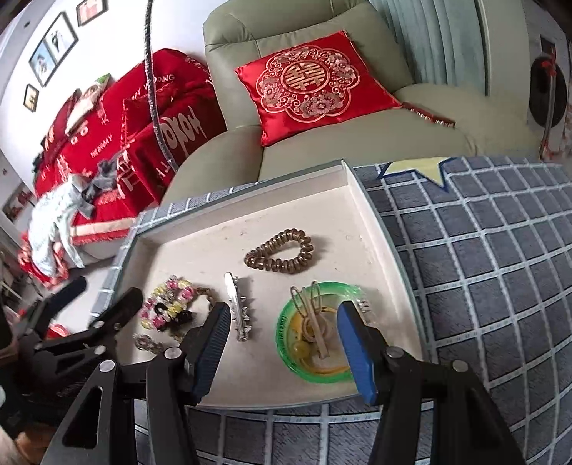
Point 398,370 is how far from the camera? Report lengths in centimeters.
6.3 cm

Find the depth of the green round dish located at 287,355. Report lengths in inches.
5.9 in

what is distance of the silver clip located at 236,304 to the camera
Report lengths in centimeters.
19.2 cm

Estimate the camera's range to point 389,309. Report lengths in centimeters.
15.6 cm

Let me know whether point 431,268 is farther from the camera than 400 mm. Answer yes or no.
No

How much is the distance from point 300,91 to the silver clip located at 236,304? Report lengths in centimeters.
61.3 cm

